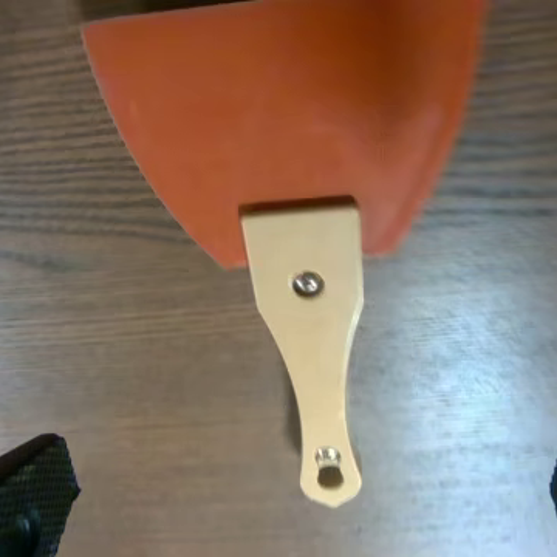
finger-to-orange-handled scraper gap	8.8 centimetres
